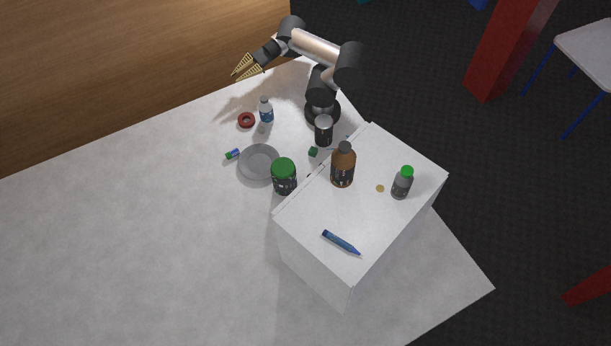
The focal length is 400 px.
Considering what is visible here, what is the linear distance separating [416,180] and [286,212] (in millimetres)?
345

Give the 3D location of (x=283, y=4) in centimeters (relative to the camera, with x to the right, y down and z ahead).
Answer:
(-9.5, -72.5, 173.0)

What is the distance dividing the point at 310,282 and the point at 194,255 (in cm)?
38.7

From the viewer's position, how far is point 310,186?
3.394 ft

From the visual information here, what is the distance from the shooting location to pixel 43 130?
5.348ft

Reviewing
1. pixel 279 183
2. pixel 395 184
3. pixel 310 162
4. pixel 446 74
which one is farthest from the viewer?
pixel 446 74

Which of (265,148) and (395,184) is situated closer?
(395,184)

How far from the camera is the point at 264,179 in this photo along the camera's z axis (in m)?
1.407

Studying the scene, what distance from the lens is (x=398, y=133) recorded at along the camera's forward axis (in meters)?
2.483

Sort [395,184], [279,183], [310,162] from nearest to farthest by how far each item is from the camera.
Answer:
[395,184], [279,183], [310,162]

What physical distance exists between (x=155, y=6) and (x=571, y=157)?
2.357m

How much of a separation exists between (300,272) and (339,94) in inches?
29.67

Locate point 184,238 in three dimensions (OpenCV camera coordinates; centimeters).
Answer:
(-39.7, 21.7, 132.1)

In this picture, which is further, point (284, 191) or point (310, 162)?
point (310, 162)

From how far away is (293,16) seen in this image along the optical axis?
1.534 m

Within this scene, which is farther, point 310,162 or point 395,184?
point 310,162

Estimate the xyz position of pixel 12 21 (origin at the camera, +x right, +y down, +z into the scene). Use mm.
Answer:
(-924, -476, 1267)

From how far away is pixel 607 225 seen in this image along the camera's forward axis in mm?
2151

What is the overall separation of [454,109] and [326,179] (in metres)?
1.814

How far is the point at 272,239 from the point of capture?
4.304ft

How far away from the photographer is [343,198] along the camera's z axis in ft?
3.329

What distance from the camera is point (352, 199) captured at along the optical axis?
1.013m

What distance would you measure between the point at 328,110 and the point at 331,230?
25.12 inches
